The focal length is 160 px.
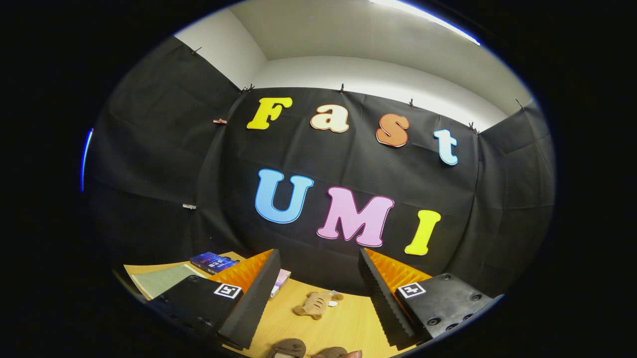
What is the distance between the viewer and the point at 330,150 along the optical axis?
889 millimetres

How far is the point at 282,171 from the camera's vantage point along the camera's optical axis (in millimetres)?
922

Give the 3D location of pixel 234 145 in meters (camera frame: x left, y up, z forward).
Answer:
(0.662, 0.335, 1.055)

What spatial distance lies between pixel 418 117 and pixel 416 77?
0.650 metres

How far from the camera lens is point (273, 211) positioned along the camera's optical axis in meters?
0.885

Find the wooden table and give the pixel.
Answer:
(348, 323)

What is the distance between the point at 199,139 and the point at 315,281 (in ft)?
4.494

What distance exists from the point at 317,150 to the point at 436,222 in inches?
32.25

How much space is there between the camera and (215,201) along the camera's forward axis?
0.994 metres

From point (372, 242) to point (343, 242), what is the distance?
6.02 inches

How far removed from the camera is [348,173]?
84.8cm

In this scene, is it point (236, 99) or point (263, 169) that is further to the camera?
point (236, 99)

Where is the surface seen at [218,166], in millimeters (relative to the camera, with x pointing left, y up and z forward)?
(799, 160, 1047)

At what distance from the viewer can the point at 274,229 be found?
865mm

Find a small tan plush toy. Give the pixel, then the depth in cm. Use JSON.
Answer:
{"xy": [313, 304], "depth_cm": 46.1}

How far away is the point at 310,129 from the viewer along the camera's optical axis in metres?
0.944

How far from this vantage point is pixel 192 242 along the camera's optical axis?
0.831 m

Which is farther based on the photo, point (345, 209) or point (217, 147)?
point (217, 147)

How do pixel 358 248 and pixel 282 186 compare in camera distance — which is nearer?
pixel 358 248
